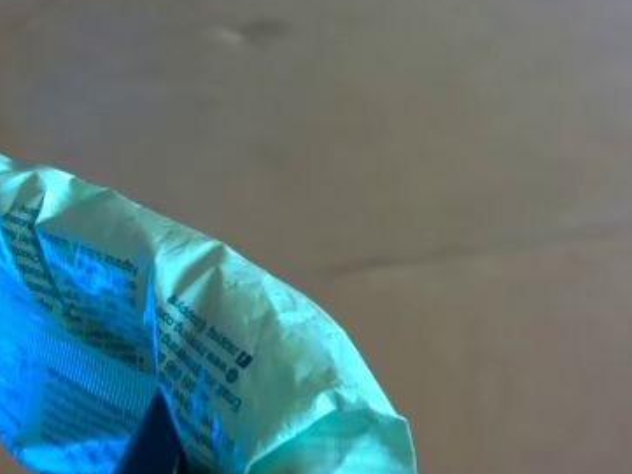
Looking at the spot at (174, 399) and the spot at (111, 179), the one further back is the spot at (111, 179).
From the spot at (111, 179) to the spot at (37, 245) it is 0.13 m.
Straight-line distance, the spot at (316, 247) to the spot at (606, 91): 0.12 m.
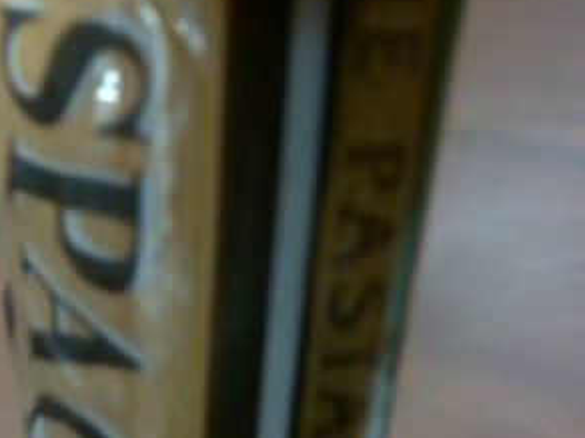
From the spot at (415, 383) to the spot at (579, 173) it is 0.11 m.
Straight-line distance, the spot at (495, 235) to the spot at (461, 333): 0.04 m.
